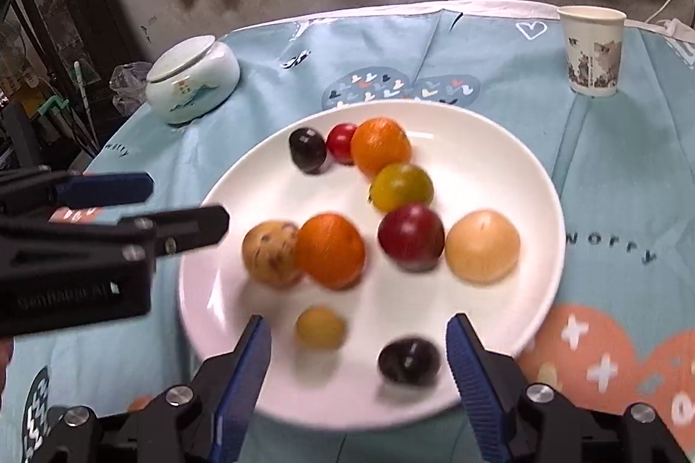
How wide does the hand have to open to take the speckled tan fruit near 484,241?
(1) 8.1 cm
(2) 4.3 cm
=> (2)
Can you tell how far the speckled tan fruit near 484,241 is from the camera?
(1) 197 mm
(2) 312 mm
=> (1)
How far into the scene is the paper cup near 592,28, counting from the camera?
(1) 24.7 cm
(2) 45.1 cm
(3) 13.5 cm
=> (1)
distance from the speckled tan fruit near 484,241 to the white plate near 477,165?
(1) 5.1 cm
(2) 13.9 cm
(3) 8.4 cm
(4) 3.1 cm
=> (3)
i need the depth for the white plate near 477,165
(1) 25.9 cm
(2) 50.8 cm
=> (1)
